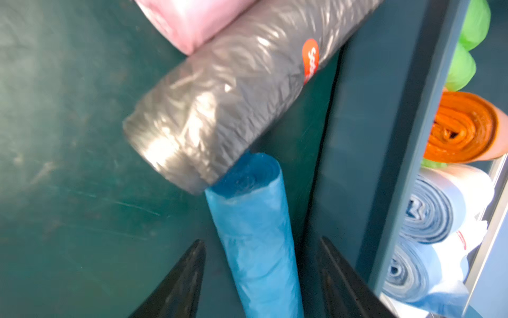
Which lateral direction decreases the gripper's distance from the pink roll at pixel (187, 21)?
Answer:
left
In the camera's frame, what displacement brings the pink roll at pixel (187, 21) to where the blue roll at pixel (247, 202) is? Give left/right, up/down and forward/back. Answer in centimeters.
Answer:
2.1 cm to the right, 6.6 cm down and 2.2 cm forward
